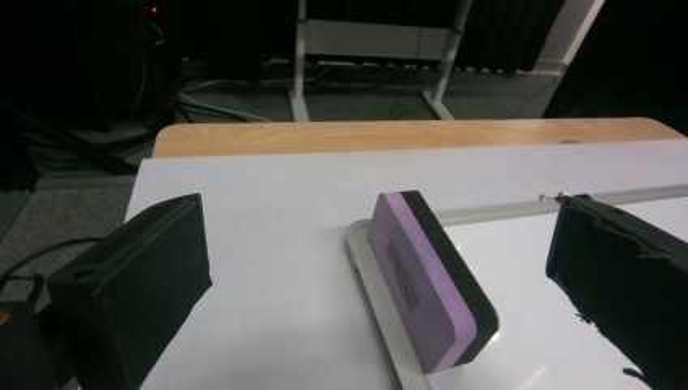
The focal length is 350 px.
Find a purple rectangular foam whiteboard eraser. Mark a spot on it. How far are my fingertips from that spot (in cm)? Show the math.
Where the fingertips would meet: pixel (376, 215), depth ≈ 11.2 cm
Purple rectangular foam whiteboard eraser: pixel (448, 314), depth ≈ 17.4 cm
Forward = object depth - fingertip depth = 17.4 - 11.2 = 6.2 cm
Right of the fingertips ≈ 4.2 cm
Down from the fingertips ≈ 5.3 cm
Distance = √(forward² + right² + down²) = √(6.2² + 4.2² + 5.3²) = 9.2 cm
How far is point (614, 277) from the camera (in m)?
0.073
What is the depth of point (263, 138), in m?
0.410
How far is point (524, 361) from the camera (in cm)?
21.4
